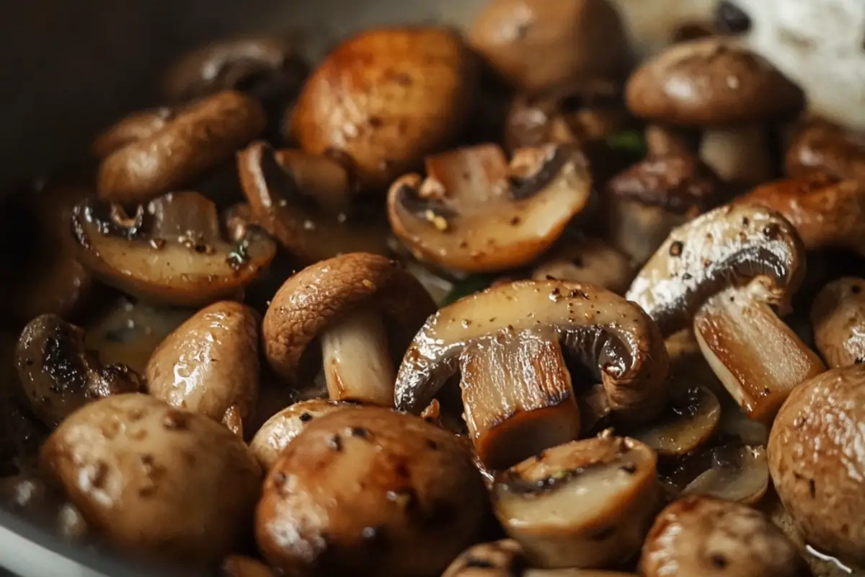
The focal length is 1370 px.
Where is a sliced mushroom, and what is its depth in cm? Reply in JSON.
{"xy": [535, 363], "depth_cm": 21.2}
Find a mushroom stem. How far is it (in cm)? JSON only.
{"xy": [752, 350], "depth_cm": 22.2}
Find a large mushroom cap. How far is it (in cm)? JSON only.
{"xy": [710, 86], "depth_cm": 25.3}
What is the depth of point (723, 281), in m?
0.226
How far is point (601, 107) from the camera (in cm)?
27.8
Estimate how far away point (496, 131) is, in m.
0.288
